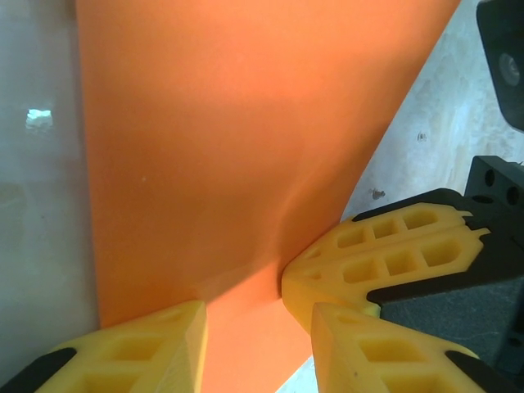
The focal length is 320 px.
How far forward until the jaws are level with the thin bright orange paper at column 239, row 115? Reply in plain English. That'd be 1.9cm.
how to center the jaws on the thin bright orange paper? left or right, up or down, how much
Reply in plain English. It needs 0.6cm left and 5.4cm up.
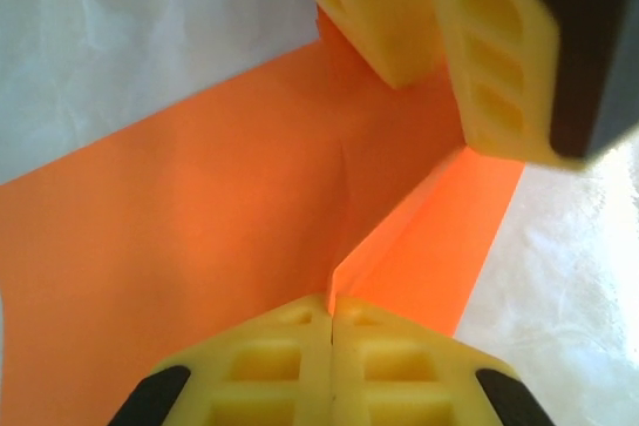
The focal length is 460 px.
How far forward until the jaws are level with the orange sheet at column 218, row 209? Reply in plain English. That'd be 3.5cm.
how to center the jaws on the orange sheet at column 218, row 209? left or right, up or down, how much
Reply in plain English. It needs 3.1cm left and 0.4cm up.
